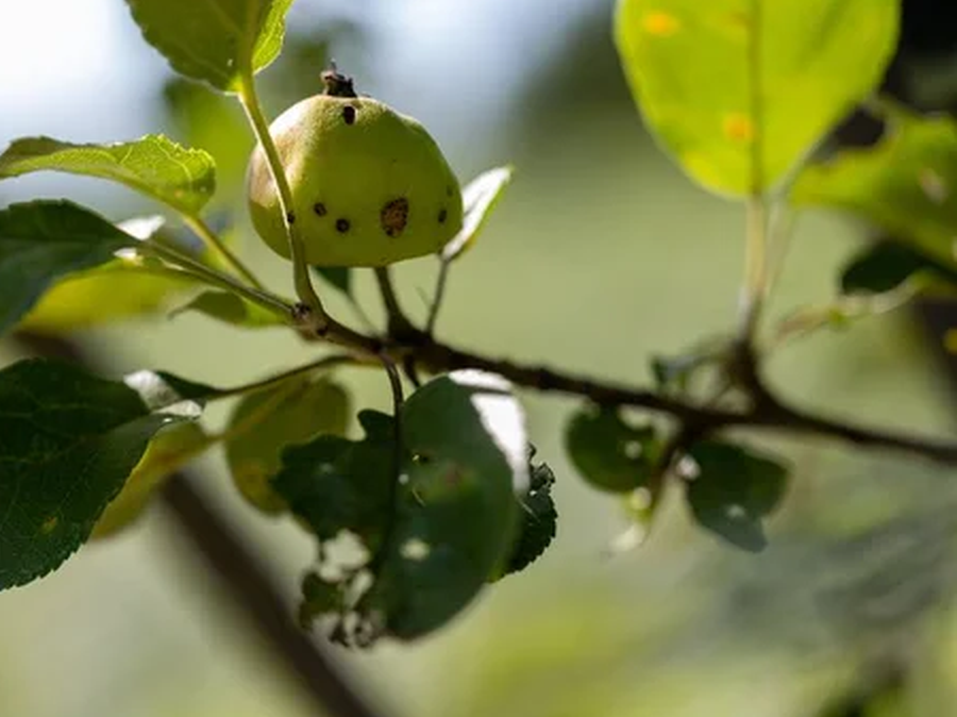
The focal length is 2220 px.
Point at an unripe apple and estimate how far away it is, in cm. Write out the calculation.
Pixel: (356, 181)
Edges: (258, 147), (460, 220)
Size in pixels = sqrt((460 - 258)^2 + (220 - 147)^2) = 215 px
True size: about 3.7 cm
Distance from the camera = focal length * true size / size in pixels = 2220 * 3.7 / 215 = 38.2 cm
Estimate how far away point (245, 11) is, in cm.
37.0
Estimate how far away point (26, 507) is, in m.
0.376
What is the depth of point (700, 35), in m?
0.505
